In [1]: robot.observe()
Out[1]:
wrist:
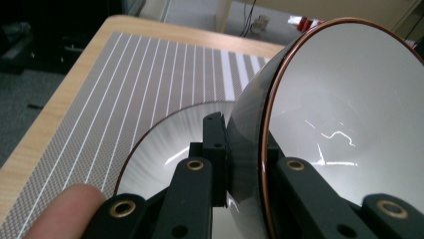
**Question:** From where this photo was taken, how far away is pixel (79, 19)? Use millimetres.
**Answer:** Approximately 1157 mm.

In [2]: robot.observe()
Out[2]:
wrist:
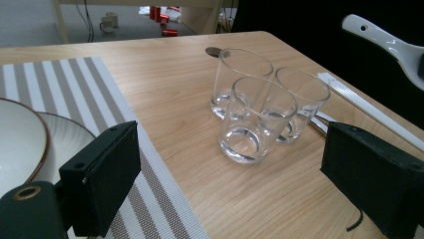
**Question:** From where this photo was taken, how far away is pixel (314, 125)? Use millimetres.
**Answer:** Approximately 352 mm.

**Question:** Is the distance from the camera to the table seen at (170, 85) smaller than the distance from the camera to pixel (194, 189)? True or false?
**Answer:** False.

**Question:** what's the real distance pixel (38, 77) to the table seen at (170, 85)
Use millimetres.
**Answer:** Approximately 183 mm.

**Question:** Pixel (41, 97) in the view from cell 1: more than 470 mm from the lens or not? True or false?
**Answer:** True.

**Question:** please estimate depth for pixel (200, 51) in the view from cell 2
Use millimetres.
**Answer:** Approximately 464 mm.

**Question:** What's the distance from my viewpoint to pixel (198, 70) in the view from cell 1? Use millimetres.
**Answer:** Approximately 276 mm.

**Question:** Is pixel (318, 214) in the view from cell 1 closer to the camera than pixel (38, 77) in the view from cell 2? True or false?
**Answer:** True.

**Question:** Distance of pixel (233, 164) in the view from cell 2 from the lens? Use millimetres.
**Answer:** Approximately 264 mm.

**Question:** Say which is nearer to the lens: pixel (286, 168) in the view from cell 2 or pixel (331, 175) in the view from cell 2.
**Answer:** Pixel (331, 175) in the view from cell 2.

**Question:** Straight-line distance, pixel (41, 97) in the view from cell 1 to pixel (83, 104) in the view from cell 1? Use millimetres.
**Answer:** Approximately 1040 mm.

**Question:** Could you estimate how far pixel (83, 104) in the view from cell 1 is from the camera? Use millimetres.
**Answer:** Approximately 205 mm.

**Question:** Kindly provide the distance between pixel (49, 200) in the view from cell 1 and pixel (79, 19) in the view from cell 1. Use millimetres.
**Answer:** Approximately 1318 mm.

